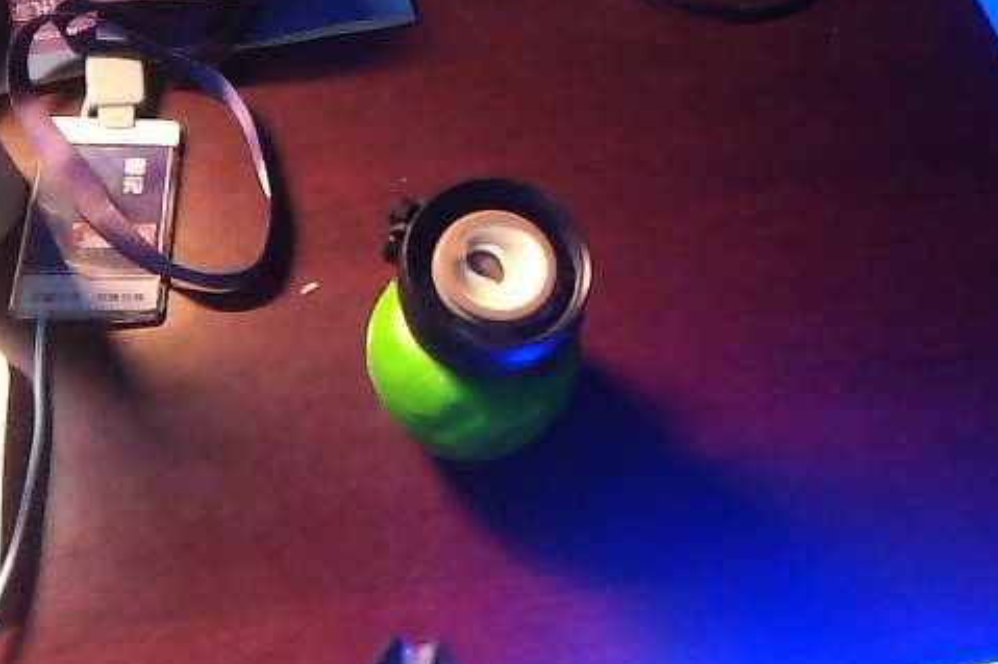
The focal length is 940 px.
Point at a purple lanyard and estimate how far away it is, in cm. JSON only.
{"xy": [61, 161], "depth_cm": 43.3}
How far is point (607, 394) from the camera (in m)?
0.404
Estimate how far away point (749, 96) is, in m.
0.491
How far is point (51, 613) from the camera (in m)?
0.348
